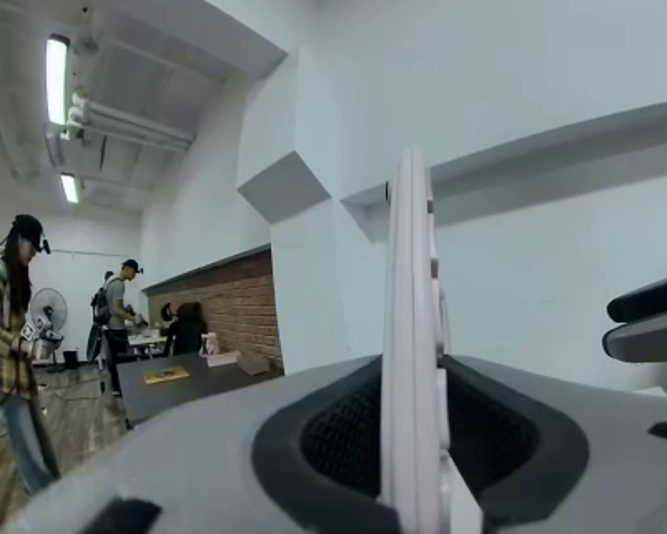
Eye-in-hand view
what is distance between the calculator near (413, 383) and point (499, 212)
(Unit: centimetres) Reply in plain English. Answer: The vector from the calculator near (413, 383) to point (499, 212) has a length of 74.3 cm.
what is distance of point (270, 298) to the camera
(Unit: centimetres) Reply in plain English. Answer: Measured from the camera, point (270, 298) is 157.3 cm away.
The calculator near (413, 383) is how far from the camera? (Unit: centimetres) Reply in plain English. Answer: The depth of the calculator near (413, 383) is 7.7 cm.
From where this photo was taken, how far away is point (376, 345)? (Unit: centimetres) Reply in plain English. Answer: Point (376, 345) lies at roughly 90.5 cm from the camera.
What distance separates point (499, 212) from the camera? (Unit: centimetres) Reply in plain English. Answer: Point (499, 212) sits 62.2 cm from the camera.
So how far is point (270, 298) from point (180, 203)? (Unit: centimetres) Reply in plain English. Answer: The segment joining point (270, 298) and point (180, 203) has a length of 186.7 cm.
